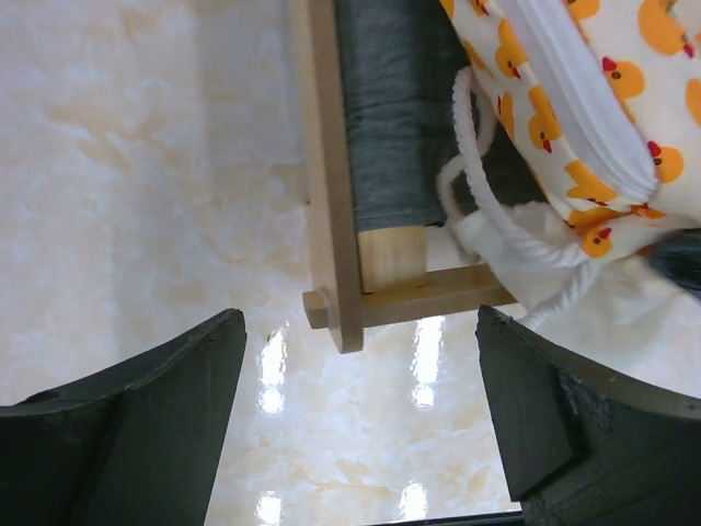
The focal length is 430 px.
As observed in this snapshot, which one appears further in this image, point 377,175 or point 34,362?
point 34,362

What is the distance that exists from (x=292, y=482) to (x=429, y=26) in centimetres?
28.7

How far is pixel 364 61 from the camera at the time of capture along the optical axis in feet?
0.60

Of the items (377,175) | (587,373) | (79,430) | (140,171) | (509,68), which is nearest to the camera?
(79,430)

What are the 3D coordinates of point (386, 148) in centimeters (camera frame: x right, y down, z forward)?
(1.3, -5.1, 19.0)

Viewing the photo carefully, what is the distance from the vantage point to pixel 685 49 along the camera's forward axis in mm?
98

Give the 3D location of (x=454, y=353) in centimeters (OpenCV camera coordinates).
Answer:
(6.9, 6.4, 30.3)

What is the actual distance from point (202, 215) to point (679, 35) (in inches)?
9.06

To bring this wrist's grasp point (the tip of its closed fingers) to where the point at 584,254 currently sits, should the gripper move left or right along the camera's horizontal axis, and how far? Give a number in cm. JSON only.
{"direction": "right", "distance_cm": 7.4}

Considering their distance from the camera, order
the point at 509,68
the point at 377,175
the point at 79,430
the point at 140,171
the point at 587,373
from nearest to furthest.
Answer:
the point at 79,430 → the point at 587,373 → the point at 509,68 → the point at 377,175 → the point at 140,171

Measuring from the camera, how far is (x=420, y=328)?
29.5 cm

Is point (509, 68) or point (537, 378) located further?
point (509, 68)

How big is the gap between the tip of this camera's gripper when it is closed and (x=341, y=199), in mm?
45

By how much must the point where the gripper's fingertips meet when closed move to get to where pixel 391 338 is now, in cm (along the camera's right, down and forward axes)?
(2.3, 3.1, 14.2)

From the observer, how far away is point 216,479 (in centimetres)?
28.1

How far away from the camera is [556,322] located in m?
0.16

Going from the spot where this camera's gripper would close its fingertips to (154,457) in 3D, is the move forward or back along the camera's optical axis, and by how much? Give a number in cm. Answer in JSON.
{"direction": "back", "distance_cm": 6.6}

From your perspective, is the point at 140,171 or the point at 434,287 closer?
the point at 434,287

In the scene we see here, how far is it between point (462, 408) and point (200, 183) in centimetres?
23.6

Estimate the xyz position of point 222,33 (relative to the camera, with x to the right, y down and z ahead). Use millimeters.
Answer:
(-76, -132, 242)

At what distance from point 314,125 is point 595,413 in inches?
5.25

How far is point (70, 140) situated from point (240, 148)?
9.2 centimetres

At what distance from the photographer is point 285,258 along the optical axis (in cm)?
26.9

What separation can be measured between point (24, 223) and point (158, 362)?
20.5cm

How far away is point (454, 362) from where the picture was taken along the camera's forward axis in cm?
30.4

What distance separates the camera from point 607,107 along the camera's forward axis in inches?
3.93

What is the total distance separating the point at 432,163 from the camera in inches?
7.86
